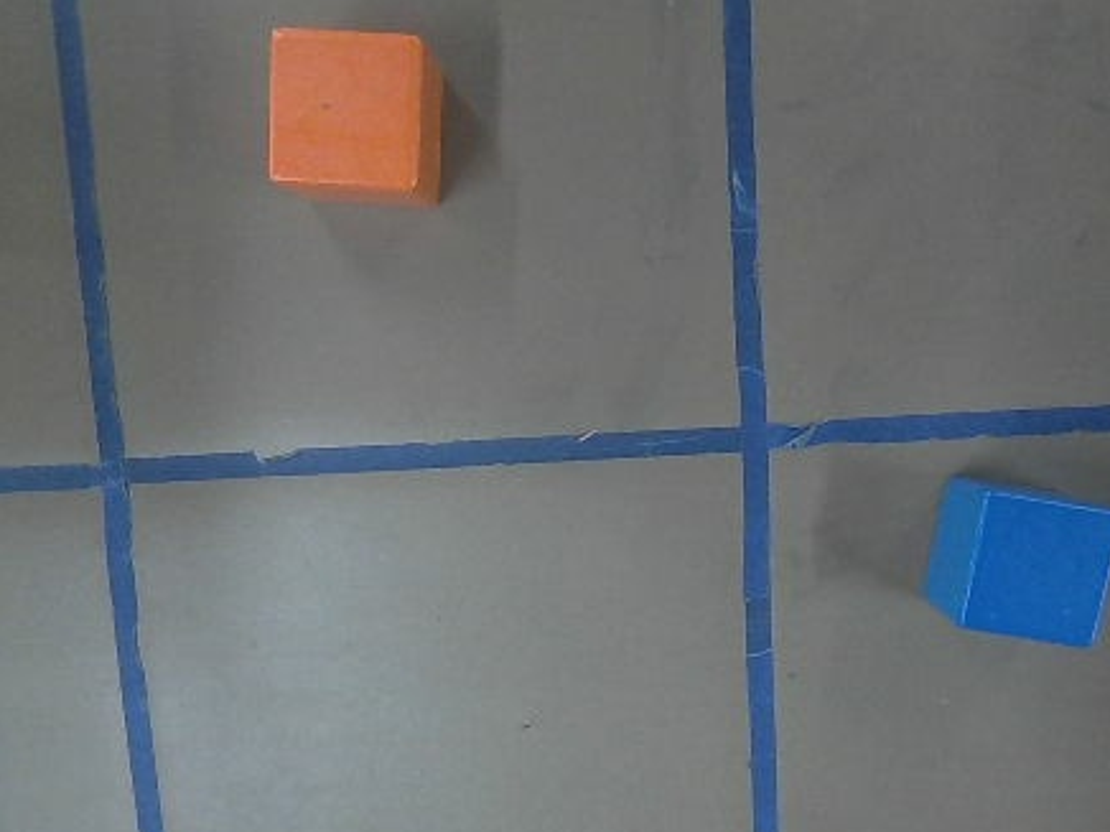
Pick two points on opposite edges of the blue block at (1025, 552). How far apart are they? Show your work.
True size ≈ 4.9 cm
Opposite edges: (1010, 633), (1037, 491)
Apparent size = √((1037 - 1010)² + (633 - 491)²) = 145 px
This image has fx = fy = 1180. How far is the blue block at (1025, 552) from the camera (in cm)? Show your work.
Depth = focal length × true size / apparent size = 1180 × 4.9 / 145 = 39.9 cm
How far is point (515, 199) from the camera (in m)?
0.432
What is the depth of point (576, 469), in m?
0.448
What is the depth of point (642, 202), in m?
0.432
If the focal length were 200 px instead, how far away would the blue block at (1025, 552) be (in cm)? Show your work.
Depth = focal length × true size / apparent size = 200 × 4.9 / 145 = 6.8 cm
